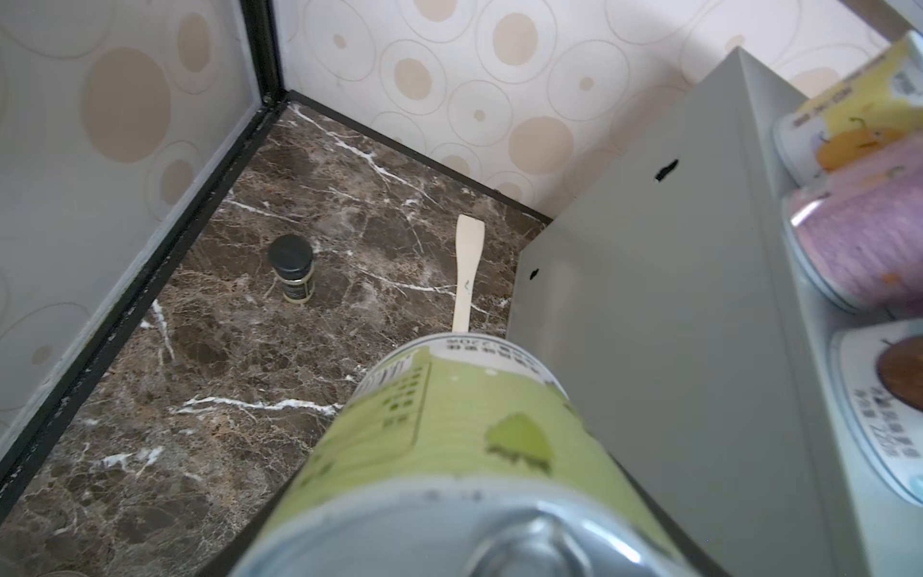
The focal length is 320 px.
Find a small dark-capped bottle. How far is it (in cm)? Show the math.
Position in the image: (290, 249)
Edge pixels: (277, 276), (312, 261)
Size in pixels = √((312 − 277)² + (276 − 261)²) = 38 px
Actual size ≈ 3.7 cm
Depth = focal length × actual size ÷ size in pixels = 320 × 3.7 ÷ 38 = 31.2 cm
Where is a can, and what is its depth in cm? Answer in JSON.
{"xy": [828, 117], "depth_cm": 19.6}
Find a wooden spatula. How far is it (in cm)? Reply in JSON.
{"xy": [469, 229], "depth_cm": 54.3}
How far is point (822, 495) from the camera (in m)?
0.134
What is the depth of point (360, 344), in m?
0.422
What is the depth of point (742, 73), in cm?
24.8
